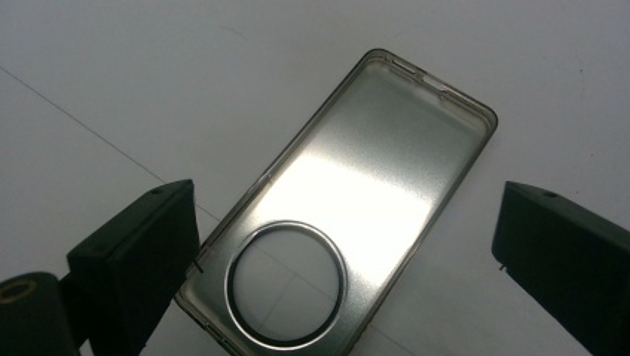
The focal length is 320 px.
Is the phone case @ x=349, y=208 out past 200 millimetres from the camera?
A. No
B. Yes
A

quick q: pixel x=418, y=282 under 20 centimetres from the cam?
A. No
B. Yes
B

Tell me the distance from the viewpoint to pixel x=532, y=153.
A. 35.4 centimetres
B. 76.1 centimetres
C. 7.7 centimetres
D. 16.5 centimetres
D

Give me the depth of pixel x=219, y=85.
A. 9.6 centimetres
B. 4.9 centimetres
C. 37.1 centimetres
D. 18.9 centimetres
D

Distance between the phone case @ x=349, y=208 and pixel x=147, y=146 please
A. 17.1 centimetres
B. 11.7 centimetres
B

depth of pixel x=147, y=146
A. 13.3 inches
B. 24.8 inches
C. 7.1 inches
C

